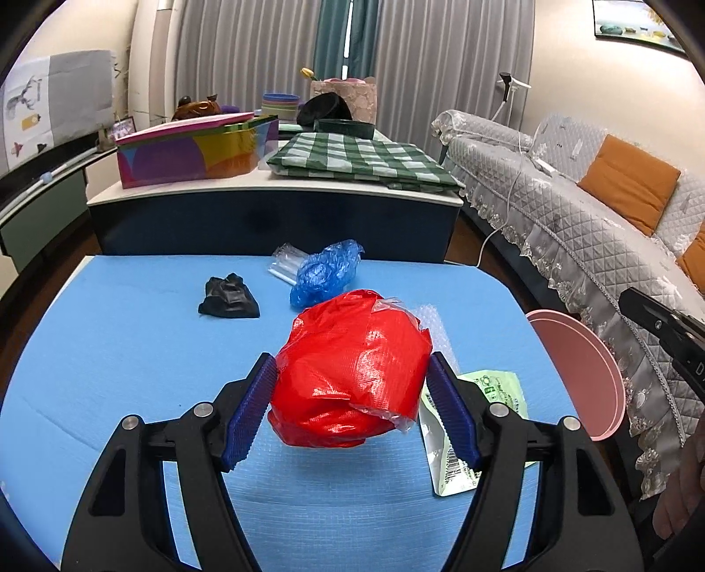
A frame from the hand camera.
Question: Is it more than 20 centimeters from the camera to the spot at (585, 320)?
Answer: Yes.

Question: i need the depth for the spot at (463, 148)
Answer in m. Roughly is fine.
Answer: 1.25 meters.

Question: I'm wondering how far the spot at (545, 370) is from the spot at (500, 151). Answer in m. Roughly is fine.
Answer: 1.35 meters.

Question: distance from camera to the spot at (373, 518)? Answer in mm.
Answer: 134 millimeters.

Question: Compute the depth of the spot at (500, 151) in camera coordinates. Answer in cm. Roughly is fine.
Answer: 115 centimeters.

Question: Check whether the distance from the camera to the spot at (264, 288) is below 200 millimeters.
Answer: No.

